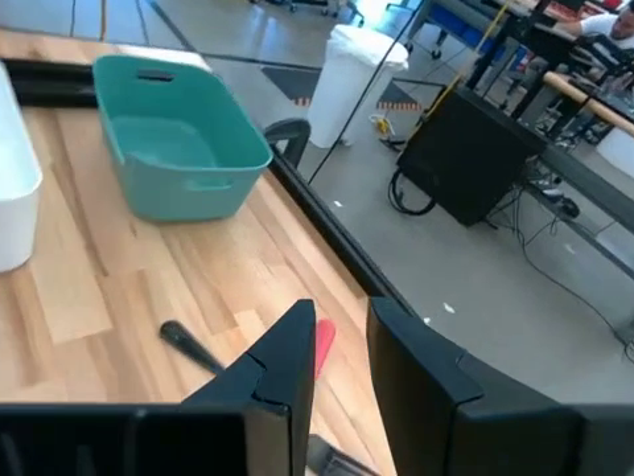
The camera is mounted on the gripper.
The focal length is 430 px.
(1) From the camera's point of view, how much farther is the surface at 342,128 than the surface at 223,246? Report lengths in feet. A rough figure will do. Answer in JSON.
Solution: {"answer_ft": 7}
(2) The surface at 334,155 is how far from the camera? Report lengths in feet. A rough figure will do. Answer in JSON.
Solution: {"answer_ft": 8}
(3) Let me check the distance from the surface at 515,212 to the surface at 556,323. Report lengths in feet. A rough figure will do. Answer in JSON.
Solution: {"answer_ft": 3}
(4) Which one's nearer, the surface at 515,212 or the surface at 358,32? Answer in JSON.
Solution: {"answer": "surface at 358,32"}
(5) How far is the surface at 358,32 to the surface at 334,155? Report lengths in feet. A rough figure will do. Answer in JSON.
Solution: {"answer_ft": 2}
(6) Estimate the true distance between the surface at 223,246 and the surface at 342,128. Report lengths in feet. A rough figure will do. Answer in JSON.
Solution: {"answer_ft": 7}
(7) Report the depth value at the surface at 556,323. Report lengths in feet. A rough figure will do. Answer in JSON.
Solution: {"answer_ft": 7}
